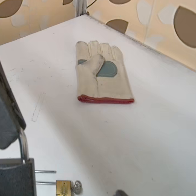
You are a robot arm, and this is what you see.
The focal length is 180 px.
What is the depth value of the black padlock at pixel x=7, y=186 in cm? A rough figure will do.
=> 9 cm.
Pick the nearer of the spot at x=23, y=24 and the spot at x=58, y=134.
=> The spot at x=58, y=134.
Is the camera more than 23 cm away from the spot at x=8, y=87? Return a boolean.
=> False
